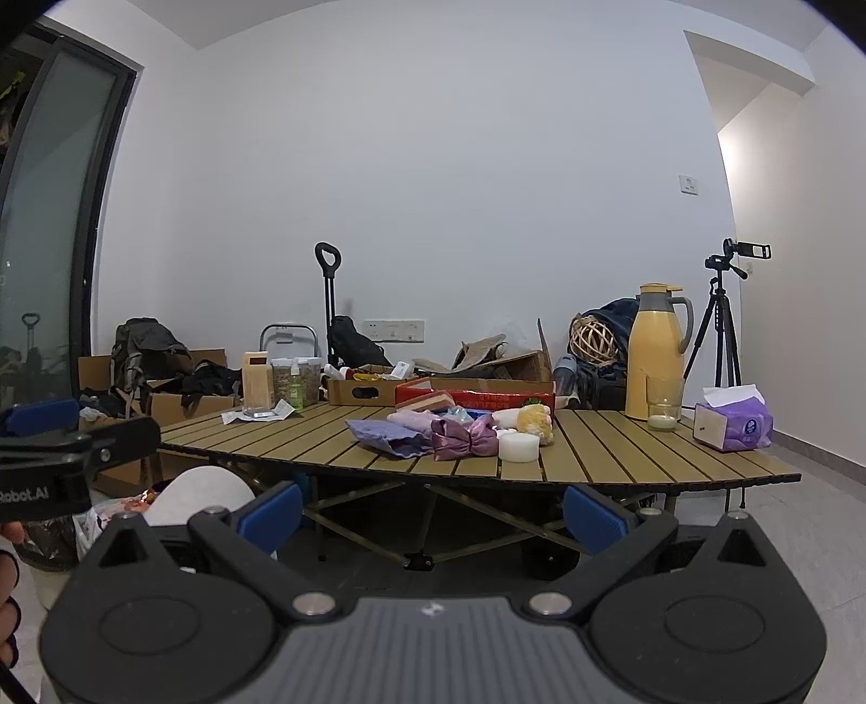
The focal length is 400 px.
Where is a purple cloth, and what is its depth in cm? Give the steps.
Position in the image: (455, 441)
Opposite edges: (432, 440), (496, 434)
Apparent size = √((496 - 432)² + (440 - 434)²) = 64 px
Physical size ≈ 9.7 cm
Distance from the camera = focal length × physical size / apparent size = 400 × 9.7 / 64 = 60.6 cm
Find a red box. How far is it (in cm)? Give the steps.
Position in the image: (485, 394)
Opposite edges: (394, 391), (554, 397)
Apparent size = √((554 - 394)² + (397 - 391)²) = 160 px
Physical size ≈ 31.9 cm
Distance from the camera = focal length × physical size / apparent size = 400 × 31.9 / 160 = 79.8 cm
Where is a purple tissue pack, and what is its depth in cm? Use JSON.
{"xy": [737, 426], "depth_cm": 52.6}
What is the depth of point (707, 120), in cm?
123.0
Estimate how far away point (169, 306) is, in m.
1.757
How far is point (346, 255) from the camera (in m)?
1.601
